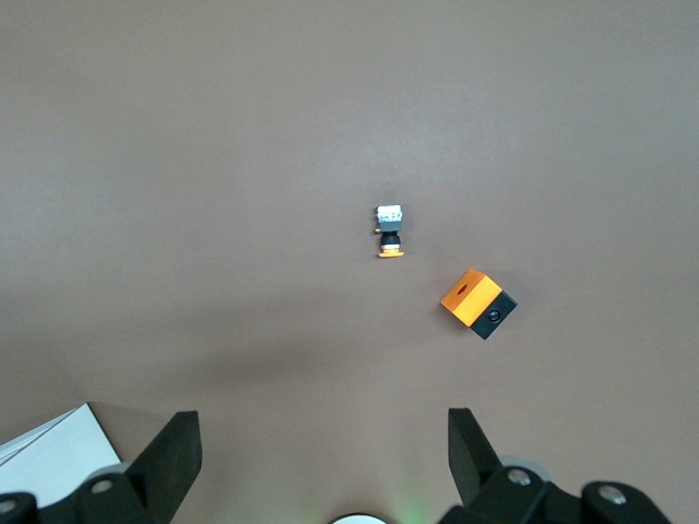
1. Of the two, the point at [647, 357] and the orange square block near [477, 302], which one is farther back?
The point at [647, 357]
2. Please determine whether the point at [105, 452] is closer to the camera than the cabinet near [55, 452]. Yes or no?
No
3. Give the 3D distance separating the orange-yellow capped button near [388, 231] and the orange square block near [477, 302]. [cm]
Roughly 16.5 cm
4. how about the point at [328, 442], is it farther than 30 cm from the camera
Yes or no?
Yes
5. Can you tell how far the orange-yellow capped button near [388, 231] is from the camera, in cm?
Roughly 63.4 cm
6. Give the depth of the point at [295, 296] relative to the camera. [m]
Roughly 0.660 m
